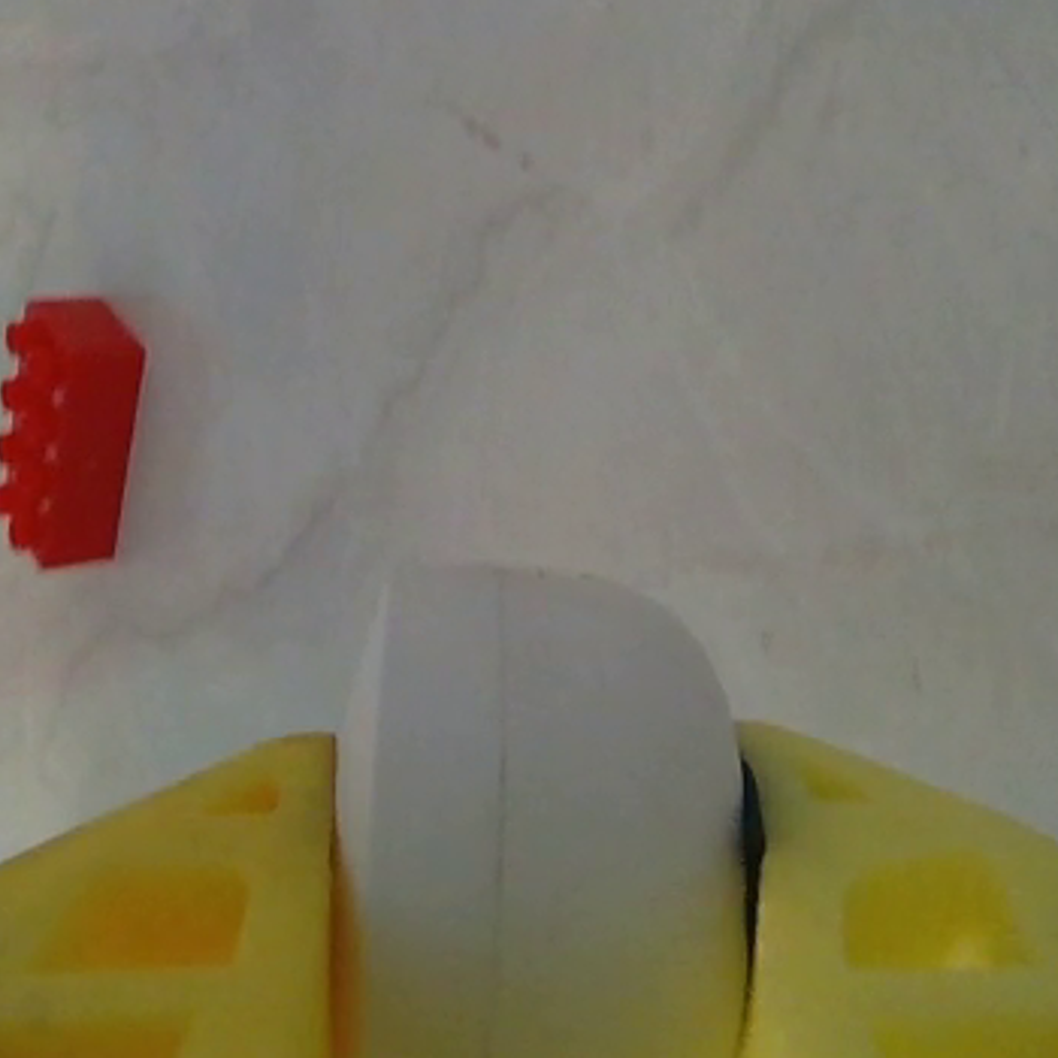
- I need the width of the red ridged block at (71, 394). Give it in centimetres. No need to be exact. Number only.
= 3
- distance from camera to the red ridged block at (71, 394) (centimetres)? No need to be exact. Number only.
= 29
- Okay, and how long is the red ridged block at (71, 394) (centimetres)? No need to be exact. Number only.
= 7
